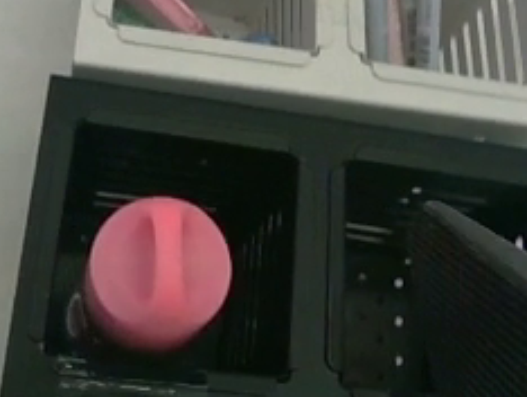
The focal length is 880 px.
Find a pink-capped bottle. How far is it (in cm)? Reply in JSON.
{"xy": [161, 271], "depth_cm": 24.2}
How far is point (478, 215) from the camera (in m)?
0.333
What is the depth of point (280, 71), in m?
0.306
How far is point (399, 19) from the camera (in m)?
0.369
